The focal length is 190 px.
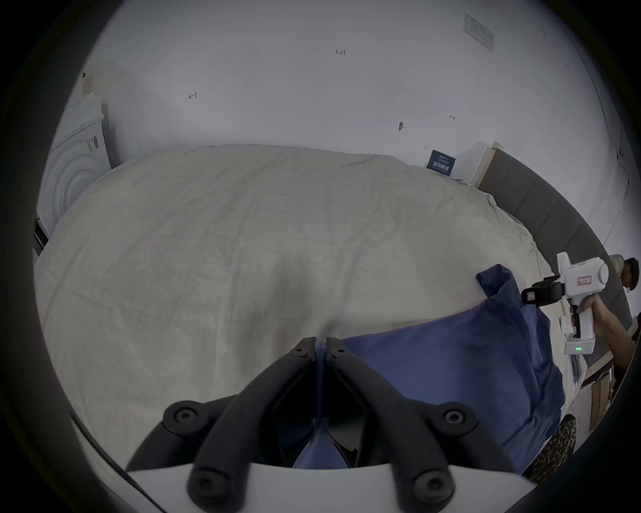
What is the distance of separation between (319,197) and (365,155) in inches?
19.76

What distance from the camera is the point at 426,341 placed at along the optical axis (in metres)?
0.201

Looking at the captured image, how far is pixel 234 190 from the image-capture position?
0.386 m

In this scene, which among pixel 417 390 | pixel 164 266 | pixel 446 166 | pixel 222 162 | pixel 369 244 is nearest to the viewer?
pixel 417 390

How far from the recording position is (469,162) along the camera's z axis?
0.812 metres

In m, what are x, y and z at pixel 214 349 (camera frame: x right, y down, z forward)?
(-0.117, 0.101, 0.170)

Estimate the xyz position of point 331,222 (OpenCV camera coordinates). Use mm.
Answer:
(19, -64, 348)

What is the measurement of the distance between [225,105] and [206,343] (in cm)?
93.1

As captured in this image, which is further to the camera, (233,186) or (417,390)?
(233,186)

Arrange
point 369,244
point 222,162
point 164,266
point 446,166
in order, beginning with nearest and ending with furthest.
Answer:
point 164,266, point 369,244, point 222,162, point 446,166

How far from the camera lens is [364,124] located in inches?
28.12

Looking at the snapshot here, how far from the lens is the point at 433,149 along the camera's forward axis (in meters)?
0.783

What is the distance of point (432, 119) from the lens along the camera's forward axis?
2.177 feet

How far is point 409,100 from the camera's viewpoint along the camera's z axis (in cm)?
61.1

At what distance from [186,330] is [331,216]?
308mm

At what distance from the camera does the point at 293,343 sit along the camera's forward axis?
0.193m

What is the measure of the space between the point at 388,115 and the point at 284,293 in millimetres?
901

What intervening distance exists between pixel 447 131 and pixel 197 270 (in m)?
1.176

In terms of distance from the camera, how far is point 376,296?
0.252 meters

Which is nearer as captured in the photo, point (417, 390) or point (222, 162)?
point (417, 390)

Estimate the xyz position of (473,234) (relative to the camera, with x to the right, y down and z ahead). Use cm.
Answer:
(43.8, -6.4, 42.5)

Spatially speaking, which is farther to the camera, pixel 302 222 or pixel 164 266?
pixel 302 222

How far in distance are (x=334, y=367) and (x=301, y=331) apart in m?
0.134
